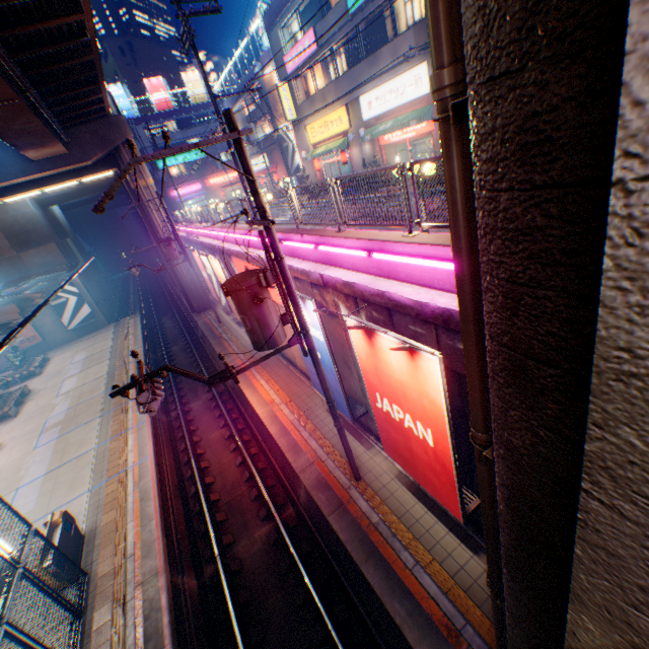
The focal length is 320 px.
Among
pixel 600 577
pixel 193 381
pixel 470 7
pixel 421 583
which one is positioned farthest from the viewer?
pixel 193 381

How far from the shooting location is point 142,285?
182ft

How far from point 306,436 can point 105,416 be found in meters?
12.7

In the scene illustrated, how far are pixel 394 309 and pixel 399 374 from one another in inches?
49.6

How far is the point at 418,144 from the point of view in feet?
69.9

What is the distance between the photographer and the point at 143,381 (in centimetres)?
585

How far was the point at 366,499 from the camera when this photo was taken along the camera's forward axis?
370 inches

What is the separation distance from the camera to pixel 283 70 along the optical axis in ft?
80.4

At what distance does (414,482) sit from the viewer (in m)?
9.45

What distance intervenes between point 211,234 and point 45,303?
381 inches

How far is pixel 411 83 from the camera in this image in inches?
640

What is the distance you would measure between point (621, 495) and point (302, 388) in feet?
46.7

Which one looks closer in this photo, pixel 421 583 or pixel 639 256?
pixel 639 256

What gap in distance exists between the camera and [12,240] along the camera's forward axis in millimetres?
28953

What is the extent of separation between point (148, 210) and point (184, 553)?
2383 centimetres

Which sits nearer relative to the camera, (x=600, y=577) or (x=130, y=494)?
(x=600, y=577)

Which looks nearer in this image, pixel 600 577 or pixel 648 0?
pixel 648 0

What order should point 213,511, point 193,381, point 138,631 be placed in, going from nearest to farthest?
1. point 138,631
2. point 213,511
3. point 193,381

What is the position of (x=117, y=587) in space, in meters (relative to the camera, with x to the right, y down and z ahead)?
(-5.88, 7.46, 9.20)

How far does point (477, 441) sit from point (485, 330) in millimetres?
1407

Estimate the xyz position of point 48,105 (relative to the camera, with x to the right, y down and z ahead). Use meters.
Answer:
(-15.08, -11.92, 17.70)

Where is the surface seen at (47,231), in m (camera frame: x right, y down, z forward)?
(-25.57, -8.56, 29.92)

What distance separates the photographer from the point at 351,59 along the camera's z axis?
63.8ft
